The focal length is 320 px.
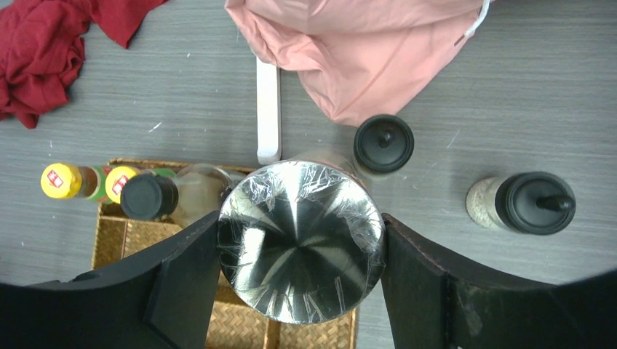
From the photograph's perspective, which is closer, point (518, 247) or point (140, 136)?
point (518, 247)

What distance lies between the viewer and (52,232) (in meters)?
0.496

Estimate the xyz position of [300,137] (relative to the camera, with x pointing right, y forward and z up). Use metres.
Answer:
(-0.006, 0.448, 0.059)

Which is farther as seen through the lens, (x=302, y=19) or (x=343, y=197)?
(x=302, y=19)

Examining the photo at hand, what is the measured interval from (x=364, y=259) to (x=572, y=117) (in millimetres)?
436

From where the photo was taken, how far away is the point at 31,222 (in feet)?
1.652

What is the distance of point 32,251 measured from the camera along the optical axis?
499 millimetres

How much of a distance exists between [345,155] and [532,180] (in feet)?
0.710

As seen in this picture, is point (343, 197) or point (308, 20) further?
point (308, 20)

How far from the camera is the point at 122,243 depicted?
1.546ft

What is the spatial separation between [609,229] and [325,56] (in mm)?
406

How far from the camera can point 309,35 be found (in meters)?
0.384

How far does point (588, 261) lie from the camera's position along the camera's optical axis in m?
0.381

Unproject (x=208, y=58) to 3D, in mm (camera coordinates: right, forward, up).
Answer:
(-147, 478, 183)

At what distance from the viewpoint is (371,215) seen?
0.117 meters

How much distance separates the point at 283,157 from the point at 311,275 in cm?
33.6

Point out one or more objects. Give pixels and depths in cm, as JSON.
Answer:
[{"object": "silver-lidded jar", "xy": [302, 254], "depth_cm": 12.1}]

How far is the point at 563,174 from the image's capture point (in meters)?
0.393
